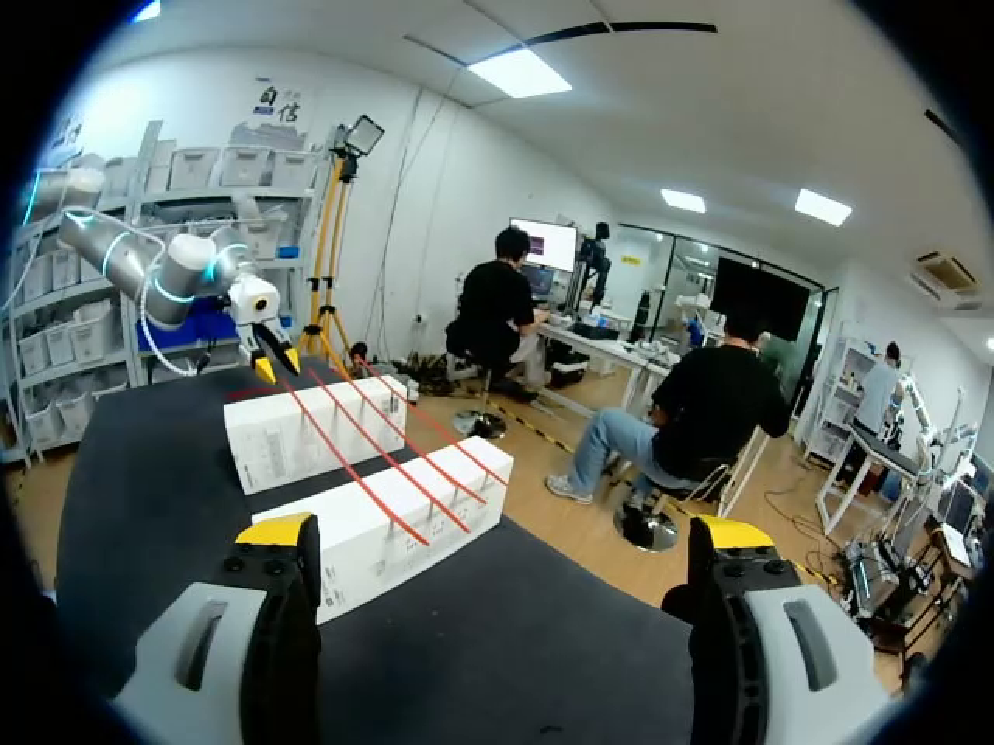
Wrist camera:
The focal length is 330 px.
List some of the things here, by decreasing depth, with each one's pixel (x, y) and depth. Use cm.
1. computer monitor: [552, 246], 236.0 cm
2. white desk: [643, 373], 167.6 cm
3. white storage bin: [292, 169], 128.9 cm
4. white cardboard box: [271, 441], 33.5 cm
5. white cardboard box: [365, 554], 23.2 cm

